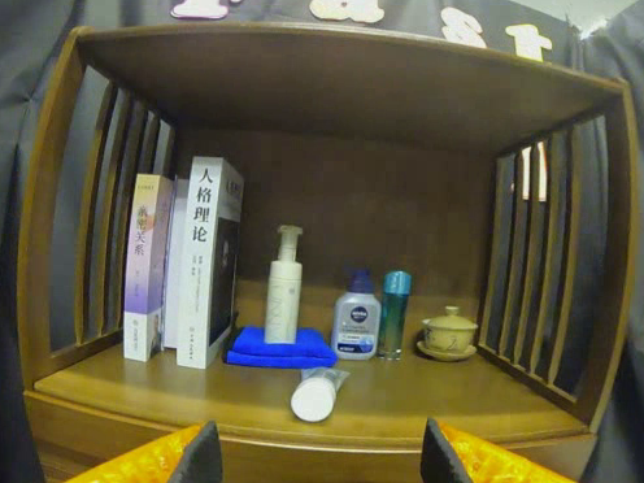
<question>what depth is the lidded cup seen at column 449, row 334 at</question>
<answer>Estimated at 56.0 cm.</answer>
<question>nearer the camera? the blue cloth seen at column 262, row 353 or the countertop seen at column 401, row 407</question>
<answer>Pretty sure it's the countertop.</answer>
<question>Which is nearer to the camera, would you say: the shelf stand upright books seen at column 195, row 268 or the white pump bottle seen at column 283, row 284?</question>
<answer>The shelf stand upright books is in front.</answer>
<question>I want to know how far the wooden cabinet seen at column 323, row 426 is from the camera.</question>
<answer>Its depth is about 32.6 cm.</answer>
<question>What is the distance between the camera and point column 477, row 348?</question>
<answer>Point column 477, row 348 sits about 62.3 cm away.</answer>
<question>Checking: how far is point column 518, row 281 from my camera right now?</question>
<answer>The camera is 54.6 cm from point column 518, row 281.</answer>
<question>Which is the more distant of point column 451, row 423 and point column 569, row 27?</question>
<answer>Point column 569, row 27, it's more distant.</answer>
